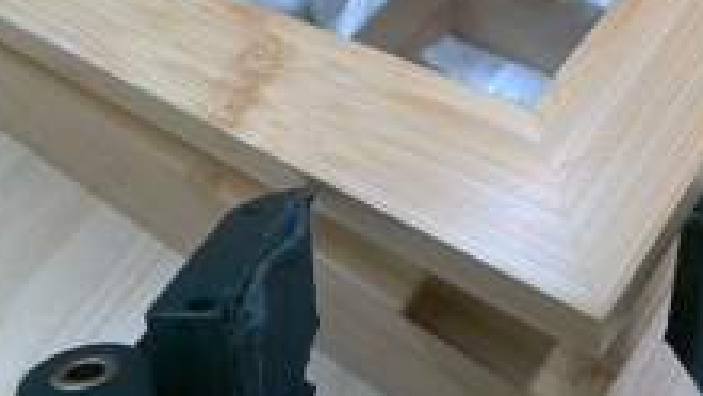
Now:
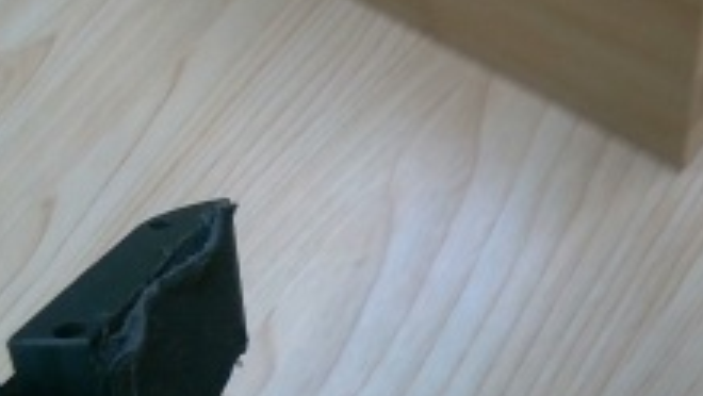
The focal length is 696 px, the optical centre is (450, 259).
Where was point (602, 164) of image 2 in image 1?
out of view
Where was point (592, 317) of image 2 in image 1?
out of view
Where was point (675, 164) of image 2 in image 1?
out of view
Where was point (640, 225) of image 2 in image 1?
out of view
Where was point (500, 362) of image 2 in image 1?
out of view
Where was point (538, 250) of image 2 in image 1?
out of view
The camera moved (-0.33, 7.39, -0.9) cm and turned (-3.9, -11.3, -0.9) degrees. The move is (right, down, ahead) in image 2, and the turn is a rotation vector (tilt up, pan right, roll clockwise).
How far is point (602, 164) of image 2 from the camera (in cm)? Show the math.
Same point in image 1: out of view, so can't triangulate
Estimated depth ≈ 18.7 cm
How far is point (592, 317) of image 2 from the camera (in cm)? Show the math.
Same point in image 1: out of view, so can't triangulate
Estimated depth ≈ 17.0 cm
